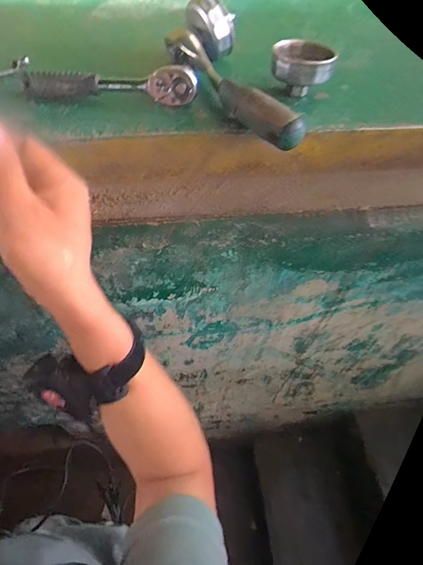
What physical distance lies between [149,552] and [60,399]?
0.147 m

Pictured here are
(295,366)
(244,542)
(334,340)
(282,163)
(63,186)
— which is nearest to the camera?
(63,186)

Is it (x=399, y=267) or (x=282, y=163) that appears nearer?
(x=282, y=163)

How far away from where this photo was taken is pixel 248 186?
1.257 feet

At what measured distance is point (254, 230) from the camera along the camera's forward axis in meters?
0.376

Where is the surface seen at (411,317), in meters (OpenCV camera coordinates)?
(0.335, 0.058, 0.574)

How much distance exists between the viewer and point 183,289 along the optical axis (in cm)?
44.9

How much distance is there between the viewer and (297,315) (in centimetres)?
53.0

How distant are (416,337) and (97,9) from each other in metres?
0.802

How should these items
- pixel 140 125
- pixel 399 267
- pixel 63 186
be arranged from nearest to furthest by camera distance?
pixel 63 186, pixel 140 125, pixel 399 267

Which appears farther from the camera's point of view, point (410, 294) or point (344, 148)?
point (410, 294)

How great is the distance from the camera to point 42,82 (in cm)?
36.2

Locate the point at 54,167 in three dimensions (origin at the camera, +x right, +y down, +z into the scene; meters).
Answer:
(-0.111, -0.081, 0.242)

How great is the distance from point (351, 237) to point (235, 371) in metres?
0.381

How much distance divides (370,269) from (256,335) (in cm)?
20.7

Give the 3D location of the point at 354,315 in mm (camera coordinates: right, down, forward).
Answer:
(227, 53, 546)

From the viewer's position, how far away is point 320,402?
33.74 inches

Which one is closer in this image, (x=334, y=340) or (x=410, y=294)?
(x=410, y=294)

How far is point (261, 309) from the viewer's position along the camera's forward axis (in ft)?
1.649

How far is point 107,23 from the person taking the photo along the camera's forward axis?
0.555 meters

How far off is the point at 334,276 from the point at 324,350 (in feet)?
0.737

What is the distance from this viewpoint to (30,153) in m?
0.240

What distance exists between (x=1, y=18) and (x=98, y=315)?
1.787ft
